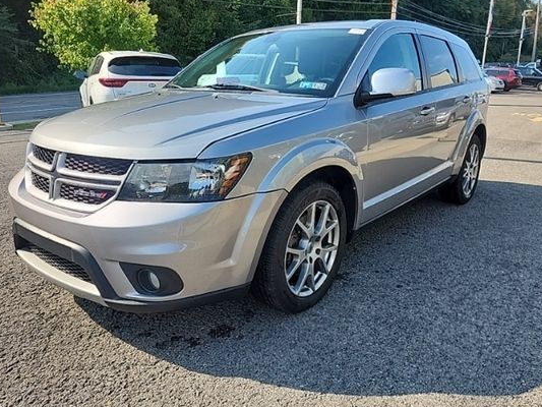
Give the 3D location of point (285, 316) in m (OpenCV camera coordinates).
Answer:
(0.09, 0.69, 3.00)

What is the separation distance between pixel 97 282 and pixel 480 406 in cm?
189

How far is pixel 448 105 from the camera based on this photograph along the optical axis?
458 cm

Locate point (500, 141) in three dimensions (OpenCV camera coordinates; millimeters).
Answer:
(4877, -1307, 10500)

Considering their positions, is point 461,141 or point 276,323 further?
point 461,141

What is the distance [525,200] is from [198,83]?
4080 millimetres

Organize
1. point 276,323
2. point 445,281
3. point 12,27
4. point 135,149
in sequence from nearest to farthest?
point 135,149
point 276,323
point 445,281
point 12,27

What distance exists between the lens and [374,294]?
3.31 meters

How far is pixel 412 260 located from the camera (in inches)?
153

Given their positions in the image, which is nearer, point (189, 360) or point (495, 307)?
point (189, 360)

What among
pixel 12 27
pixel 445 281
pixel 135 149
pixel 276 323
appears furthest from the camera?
pixel 12 27

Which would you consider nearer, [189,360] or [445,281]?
[189,360]

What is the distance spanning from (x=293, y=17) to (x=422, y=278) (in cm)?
4285

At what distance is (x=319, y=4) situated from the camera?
5195cm

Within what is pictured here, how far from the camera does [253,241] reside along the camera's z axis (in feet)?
8.47

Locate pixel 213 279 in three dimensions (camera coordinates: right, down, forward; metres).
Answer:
(-0.29, 0.38, 2.48)

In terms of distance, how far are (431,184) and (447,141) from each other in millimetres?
477

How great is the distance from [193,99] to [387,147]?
1438mm

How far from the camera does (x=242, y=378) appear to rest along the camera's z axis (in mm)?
2466

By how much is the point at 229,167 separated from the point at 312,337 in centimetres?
109

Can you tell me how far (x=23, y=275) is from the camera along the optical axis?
350 cm

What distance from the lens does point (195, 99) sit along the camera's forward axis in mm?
3318

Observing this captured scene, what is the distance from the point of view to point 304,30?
400 cm
